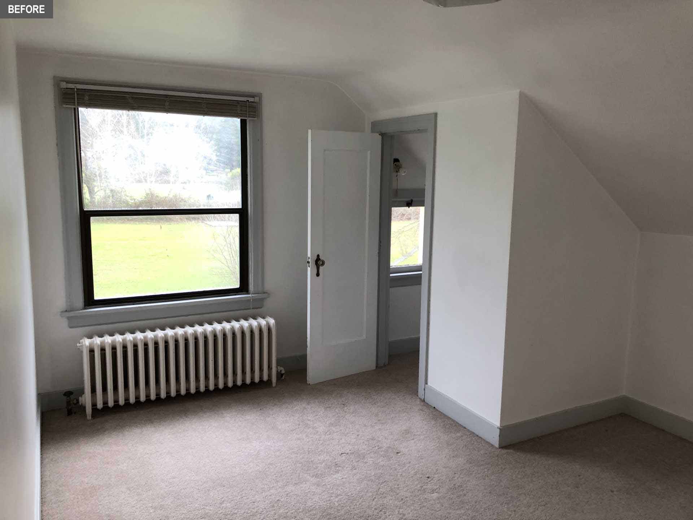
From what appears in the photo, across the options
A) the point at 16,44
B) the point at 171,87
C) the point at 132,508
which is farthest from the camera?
the point at 171,87

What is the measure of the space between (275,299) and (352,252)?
0.77 metres

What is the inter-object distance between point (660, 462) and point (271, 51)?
3.59 m

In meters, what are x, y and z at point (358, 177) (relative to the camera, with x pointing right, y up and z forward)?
(0.10, 0.69, 4.59)

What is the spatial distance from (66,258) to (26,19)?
165 cm

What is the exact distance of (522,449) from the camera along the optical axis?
3.53 meters

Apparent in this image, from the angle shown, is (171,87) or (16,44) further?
(171,87)

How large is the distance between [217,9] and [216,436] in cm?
259

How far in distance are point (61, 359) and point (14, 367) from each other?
2.06 metres

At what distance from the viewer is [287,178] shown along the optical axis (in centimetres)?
462

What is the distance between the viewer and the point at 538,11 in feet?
8.00

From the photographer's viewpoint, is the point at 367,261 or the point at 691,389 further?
the point at 367,261

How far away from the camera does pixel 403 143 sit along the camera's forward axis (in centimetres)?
521

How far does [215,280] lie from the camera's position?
4.53 meters

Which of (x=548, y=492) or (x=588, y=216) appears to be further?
(x=588, y=216)

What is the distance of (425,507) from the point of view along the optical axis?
2.90m

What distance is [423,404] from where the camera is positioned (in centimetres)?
420

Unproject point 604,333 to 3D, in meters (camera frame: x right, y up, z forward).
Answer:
(1.87, -0.53, 3.97)

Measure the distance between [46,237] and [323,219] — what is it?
202 cm

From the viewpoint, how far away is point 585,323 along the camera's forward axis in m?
3.84

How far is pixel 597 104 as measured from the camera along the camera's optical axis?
3.00 metres

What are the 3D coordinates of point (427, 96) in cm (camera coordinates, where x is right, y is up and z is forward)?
(58, 118, 397)

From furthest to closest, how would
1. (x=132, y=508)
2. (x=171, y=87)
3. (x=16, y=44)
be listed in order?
(x=171, y=87), (x=16, y=44), (x=132, y=508)
